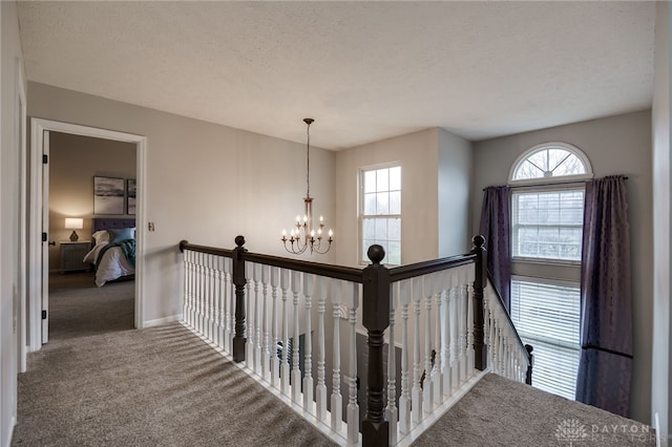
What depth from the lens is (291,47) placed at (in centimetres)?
222

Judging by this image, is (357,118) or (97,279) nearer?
(357,118)

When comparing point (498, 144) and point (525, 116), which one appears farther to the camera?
point (498, 144)

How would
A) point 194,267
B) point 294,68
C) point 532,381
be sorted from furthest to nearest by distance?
point 532,381 → point 194,267 → point 294,68

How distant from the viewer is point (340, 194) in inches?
212

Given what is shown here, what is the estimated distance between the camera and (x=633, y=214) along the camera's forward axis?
345cm

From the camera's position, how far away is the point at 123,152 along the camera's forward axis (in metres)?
7.18

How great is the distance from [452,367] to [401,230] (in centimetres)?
262

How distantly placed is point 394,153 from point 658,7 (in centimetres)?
310

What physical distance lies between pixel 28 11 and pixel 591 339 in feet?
18.7

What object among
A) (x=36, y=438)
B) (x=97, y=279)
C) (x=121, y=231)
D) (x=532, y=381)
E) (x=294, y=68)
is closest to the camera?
(x=36, y=438)

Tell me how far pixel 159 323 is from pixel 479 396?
10.4ft

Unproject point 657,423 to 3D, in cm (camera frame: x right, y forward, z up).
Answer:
(177, 170, -110)

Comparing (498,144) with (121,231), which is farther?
(121,231)

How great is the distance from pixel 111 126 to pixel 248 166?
1536 mm

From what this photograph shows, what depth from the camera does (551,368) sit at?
3.97 m

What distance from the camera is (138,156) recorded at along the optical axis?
335 cm

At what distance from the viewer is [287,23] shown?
196cm

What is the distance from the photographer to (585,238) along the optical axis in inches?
145

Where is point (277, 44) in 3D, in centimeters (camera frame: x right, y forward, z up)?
(-41, 218, 126)

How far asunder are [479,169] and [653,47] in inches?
99.8

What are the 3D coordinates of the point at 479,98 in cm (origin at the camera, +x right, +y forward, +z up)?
(144, 310, 126)

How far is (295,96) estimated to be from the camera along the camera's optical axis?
3061mm
